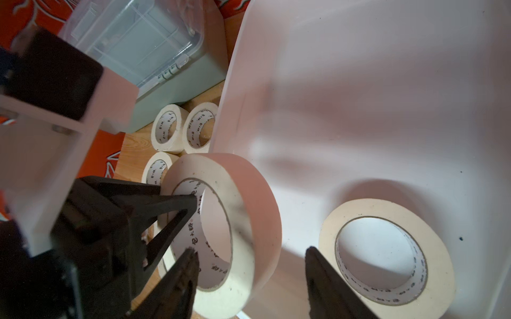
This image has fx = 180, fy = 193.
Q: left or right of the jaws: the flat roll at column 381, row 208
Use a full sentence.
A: Horizontally, the flat roll at column 381, row 208 is offset from the gripper to the right.
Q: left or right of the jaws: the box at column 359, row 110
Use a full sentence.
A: Horizontally, the box at column 359, row 110 is offset from the gripper to the right.
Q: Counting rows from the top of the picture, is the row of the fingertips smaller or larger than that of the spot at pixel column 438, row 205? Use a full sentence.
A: The row number is larger for the fingertips.
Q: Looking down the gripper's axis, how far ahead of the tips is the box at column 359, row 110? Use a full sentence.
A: Along the gripper's pointing direction, the box at column 359, row 110 lies ahead of the fingertips by 21 cm.
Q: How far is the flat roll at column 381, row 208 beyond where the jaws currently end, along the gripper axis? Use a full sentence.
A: The approach depth from the fingertips to the flat roll at column 381, row 208 is about 9 cm.
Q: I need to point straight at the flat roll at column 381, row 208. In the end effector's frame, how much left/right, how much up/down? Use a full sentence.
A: The alignment correction needed for the flat roll at column 381, row 208 in the tool frame is 14 cm to the right and 5 cm down.
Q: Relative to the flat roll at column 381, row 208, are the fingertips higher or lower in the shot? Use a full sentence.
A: In the shot, the fingertips appear lower than the flat roll at column 381, row 208.
